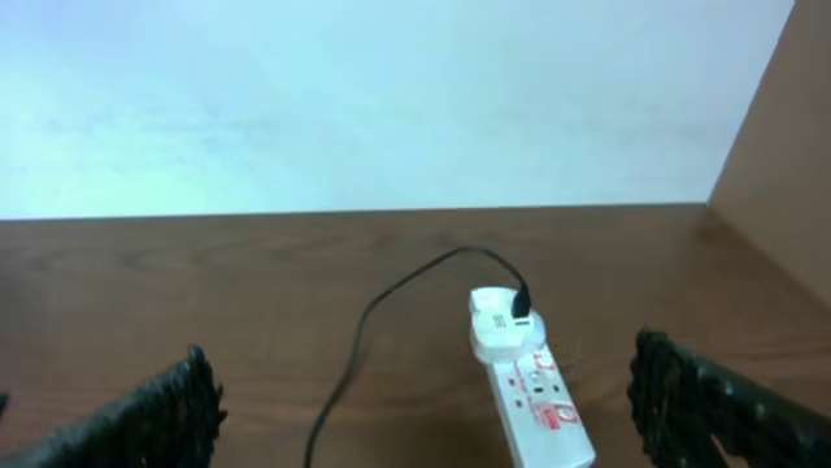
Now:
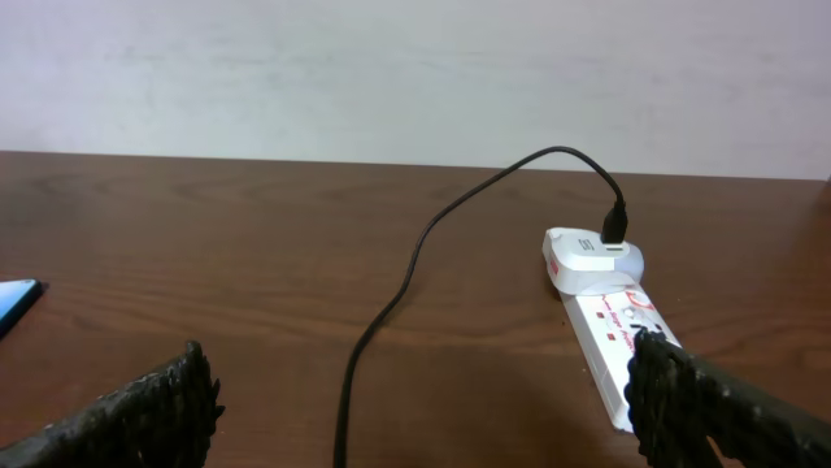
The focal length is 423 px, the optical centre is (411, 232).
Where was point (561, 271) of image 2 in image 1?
[480, 345]
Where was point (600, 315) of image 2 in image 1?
[511, 381]
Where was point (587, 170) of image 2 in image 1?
[511, 206]
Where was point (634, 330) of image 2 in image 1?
[536, 395]
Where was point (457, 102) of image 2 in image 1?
[390, 154]
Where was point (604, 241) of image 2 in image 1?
[514, 315]
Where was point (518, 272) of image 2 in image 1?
[449, 332]
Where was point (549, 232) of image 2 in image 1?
[473, 295]
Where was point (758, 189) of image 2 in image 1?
[653, 216]
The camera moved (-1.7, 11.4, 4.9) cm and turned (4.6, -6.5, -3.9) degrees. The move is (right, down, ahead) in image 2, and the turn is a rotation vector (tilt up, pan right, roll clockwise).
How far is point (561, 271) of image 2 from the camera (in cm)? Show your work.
Match in image 1: (480, 345)
Lens distortion: small
Without the rotation = (480, 345) rotated by (-4.6, 6.5, 3.9) degrees = (523, 392)
Shift in y = 392 - 271 = 121 px
Pixels from centre = 392 - 232 = 160 px
Depth = (focal length * move down - pixels from centre * move ahead) / shift = (423 * 11.4 - 160 * 4.9) / 121 = (4822.2 - 784) / 121 = 4038.2 / 121 = 33.4 cm
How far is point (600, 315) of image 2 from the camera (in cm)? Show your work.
Match in image 1: (511, 381)
Lens distortion: small
Without the rotation = (511, 381) rotated by (-4.6, 6.5, 3.9) degrees = (555, 435)
Shift in y = 435 - 315 = 120 px
Pixels from centre = 435 - 232 = 203 px
Depth = (focal length * move down - pixels from centre * move ahead) / shift = (423 * 11.4 - 203 * 4.9) / 120 = (4822.2 - 994.7) / 120 = 3827.5 / 120 = 31.9 cm
